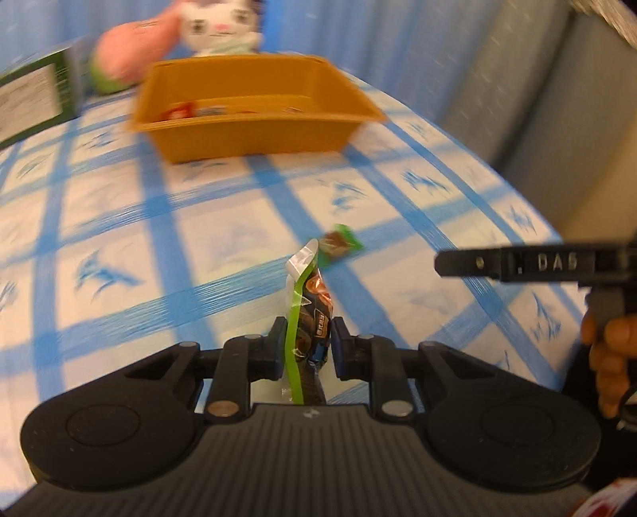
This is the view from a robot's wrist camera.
direct distance the orange tray seen at (255,139)–the small green-wrapped candy seen at (339,245): 5.7 inches.
direct distance the spot at pixel (231,354)–the spot at pixel (229,118): 8.7 inches.
direct distance the spot at pixel (488,32)–the spot at pixel (56,254): 51.7 inches.
direct distance the spot at pixel (409,291)–the spot at pixel (519,102): 47.5 inches.
camera depth of the orange tray seen at (255,139): 11.4 inches.
